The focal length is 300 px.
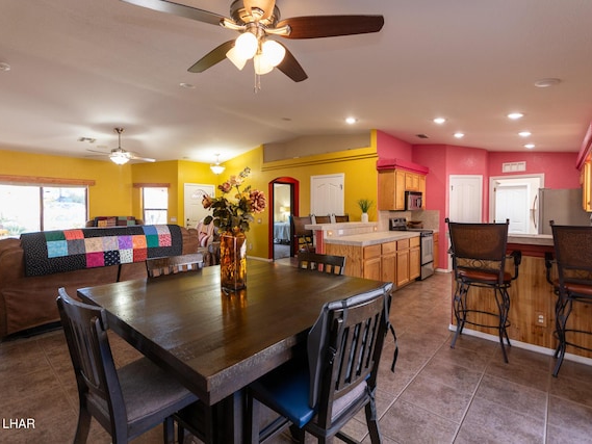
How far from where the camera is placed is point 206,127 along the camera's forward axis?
5.69m

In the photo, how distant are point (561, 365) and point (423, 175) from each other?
4.56 metres

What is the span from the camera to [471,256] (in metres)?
2.80

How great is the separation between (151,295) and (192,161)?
7177 mm

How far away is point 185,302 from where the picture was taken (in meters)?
1.54

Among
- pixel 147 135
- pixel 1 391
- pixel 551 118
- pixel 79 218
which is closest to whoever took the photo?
pixel 1 391

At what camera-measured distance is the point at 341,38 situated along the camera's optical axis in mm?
2554

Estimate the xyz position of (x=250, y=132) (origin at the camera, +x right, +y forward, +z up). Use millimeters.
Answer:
(-972, 6308, 1900)

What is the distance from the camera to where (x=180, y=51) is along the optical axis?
292 cm

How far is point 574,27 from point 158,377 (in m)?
3.35

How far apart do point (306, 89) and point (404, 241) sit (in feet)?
9.13

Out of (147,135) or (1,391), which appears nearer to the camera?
(1,391)

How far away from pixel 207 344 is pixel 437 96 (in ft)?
12.4

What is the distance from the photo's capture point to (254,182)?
778 cm

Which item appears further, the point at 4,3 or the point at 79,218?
the point at 79,218

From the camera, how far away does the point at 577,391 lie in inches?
84.8

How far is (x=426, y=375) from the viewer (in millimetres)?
2363

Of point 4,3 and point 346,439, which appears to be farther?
point 4,3

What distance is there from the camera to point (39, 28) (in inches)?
97.6

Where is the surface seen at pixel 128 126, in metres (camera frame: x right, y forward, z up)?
(-2.97, 5.25, 1.70)

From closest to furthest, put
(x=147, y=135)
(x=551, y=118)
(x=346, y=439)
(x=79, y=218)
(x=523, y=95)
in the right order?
(x=346, y=439) → (x=523, y=95) → (x=551, y=118) → (x=147, y=135) → (x=79, y=218)

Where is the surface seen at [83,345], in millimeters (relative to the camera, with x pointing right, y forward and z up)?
(-815, 1135, -475)

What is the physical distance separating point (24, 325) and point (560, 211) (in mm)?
7417
